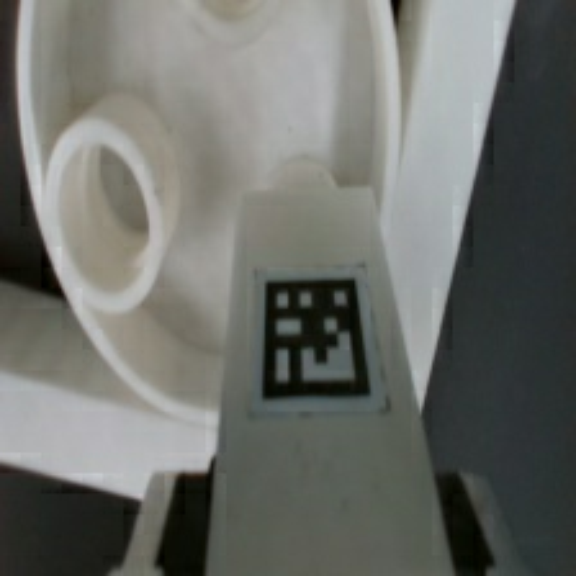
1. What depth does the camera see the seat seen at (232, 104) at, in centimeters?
13.2
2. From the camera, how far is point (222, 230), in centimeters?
14.2
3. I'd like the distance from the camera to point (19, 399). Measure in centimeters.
13.1
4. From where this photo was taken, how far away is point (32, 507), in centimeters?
17.7
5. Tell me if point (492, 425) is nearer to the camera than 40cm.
Yes.
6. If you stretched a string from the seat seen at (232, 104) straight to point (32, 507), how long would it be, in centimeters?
13.6
